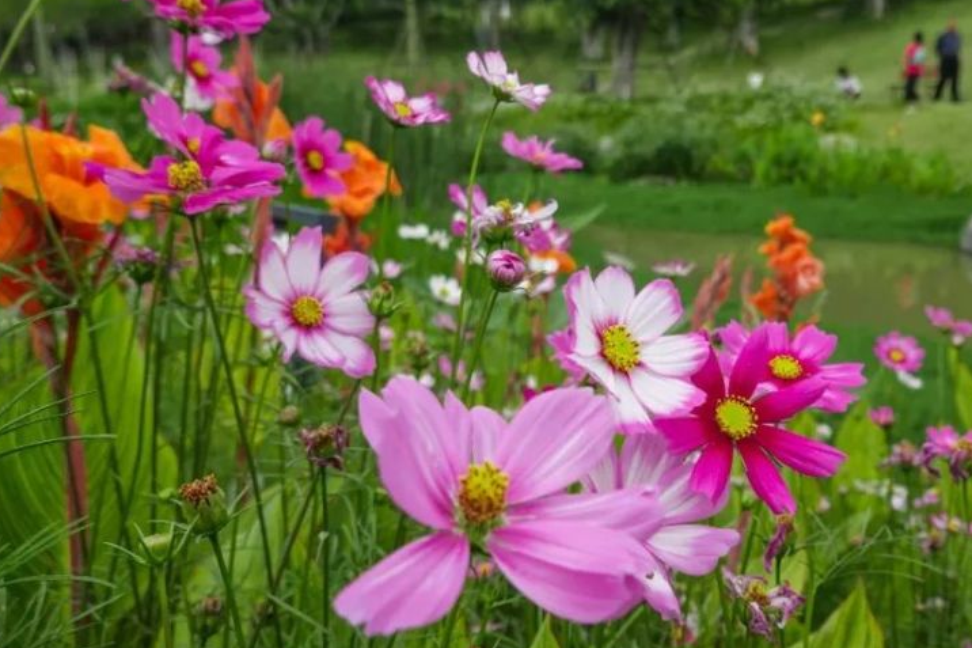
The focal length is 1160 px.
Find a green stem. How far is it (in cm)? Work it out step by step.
Location: (469, 234)
Opposite edges: (455, 372), (493, 101)
Size in the image = sqrt((493 - 455)^2 + (372 - 101)^2) = 274 px
True size ≈ 13.4 cm
Distance from the camera = focal length * true size / size in the image = 1160 * 13.4 / 274 = 56.7 cm
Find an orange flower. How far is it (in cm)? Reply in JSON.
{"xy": [54, 169], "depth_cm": 67.9}
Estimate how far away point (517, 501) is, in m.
0.48
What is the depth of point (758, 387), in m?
0.53
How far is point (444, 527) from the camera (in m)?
0.48
